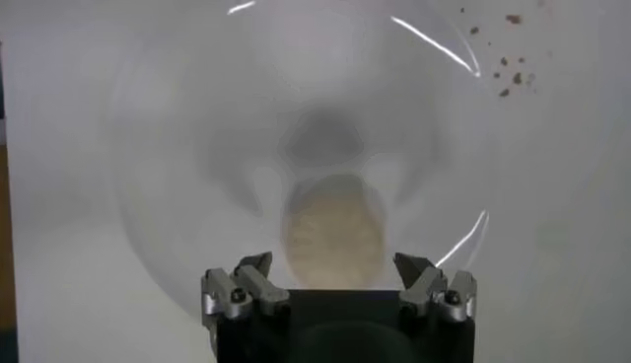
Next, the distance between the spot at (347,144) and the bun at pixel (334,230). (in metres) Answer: 0.076
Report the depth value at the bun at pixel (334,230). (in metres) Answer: 0.285
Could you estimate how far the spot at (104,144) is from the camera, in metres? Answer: 0.267
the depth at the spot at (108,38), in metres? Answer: 0.269
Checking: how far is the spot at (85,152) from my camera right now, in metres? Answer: 0.266
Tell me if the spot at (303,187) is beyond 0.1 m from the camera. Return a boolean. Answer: true
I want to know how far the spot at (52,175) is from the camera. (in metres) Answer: 0.264
